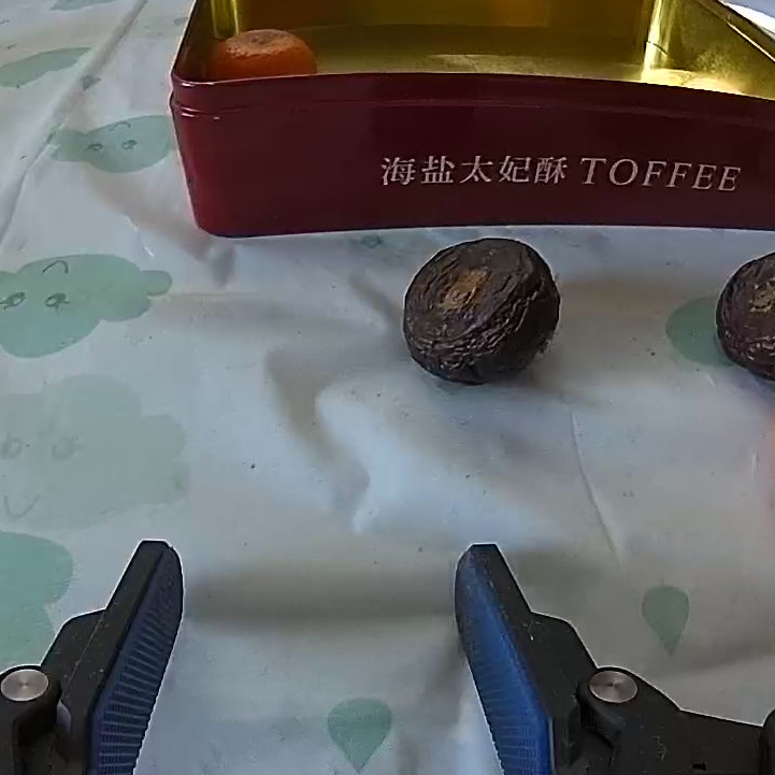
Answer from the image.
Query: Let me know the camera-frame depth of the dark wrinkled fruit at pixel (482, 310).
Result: 14.2 centimeters.
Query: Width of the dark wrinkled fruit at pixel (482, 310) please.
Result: 3.7 centimeters.
